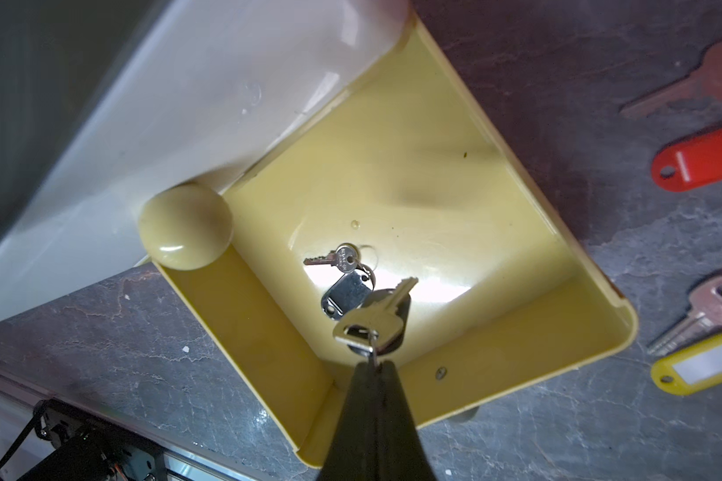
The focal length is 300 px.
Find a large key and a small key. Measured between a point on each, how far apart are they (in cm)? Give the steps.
Large key: at (718, 79), depth ≈ 13.4 cm
Small key: at (712, 312), depth ≈ 15.1 cm
Offset in the image plane ≈ 10.5 cm
Depth offset = 15.1 − 13.4 = 1.7 cm
Distance = √(offset in the image plane² + depth offset²) = √(10.5² + 1.7²) = 10.6 cm
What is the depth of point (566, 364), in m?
0.13
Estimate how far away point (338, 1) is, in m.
0.06
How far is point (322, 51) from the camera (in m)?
0.08
